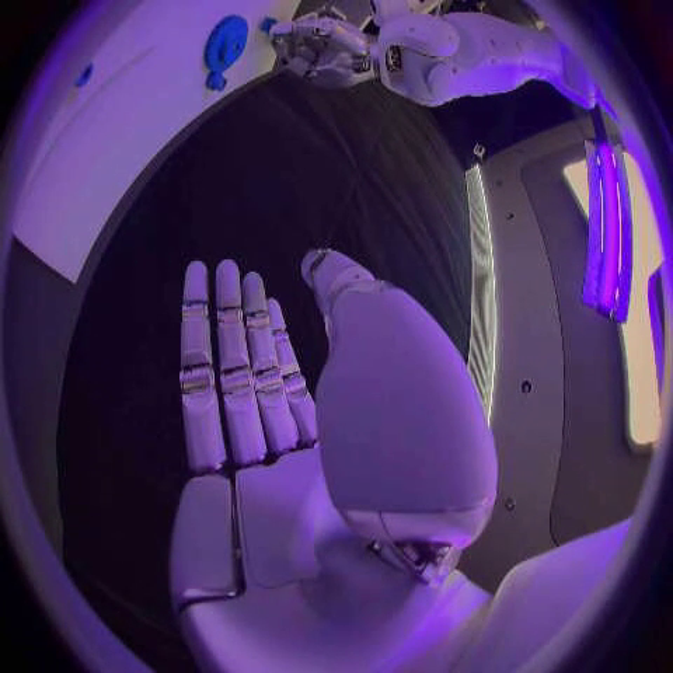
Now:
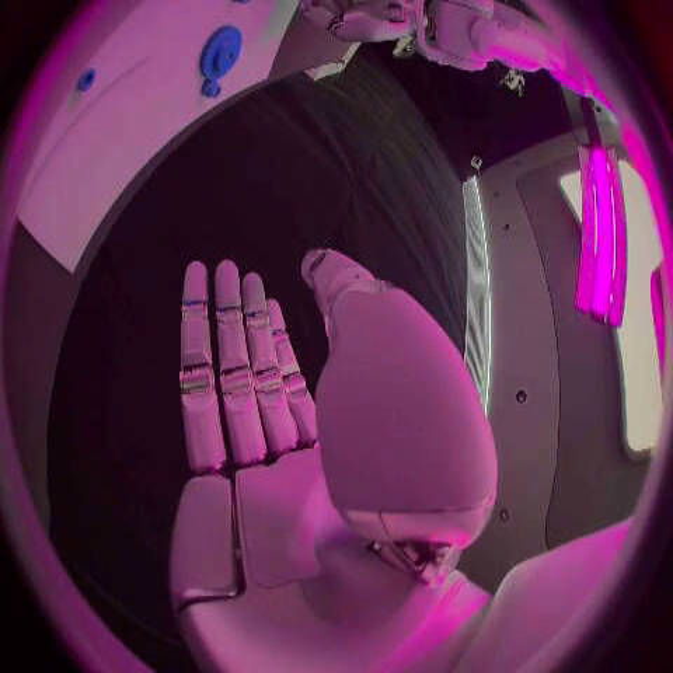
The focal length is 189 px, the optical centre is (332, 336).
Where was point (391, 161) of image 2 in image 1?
[394, 152]
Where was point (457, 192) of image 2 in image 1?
[460, 181]
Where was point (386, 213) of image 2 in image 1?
[390, 205]
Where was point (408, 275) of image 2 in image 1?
[414, 266]
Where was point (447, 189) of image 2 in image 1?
[451, 179]
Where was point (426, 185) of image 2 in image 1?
[430, 175]
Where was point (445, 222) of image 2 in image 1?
[449, 211]
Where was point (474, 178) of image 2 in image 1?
[477, 167]
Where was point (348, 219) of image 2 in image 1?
[353, 212]
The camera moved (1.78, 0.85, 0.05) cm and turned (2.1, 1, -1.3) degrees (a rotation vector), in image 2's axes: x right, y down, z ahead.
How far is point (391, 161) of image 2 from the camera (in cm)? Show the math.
Match in image 1: (394, 152)
Lens distortion: too large to triangulate
Depth ~ 95.3 cm
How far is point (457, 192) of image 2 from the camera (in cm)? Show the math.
Match in image 1: (460, 181)
Lens distortion: too large to triangulate
Depth ~ 158.0 cm
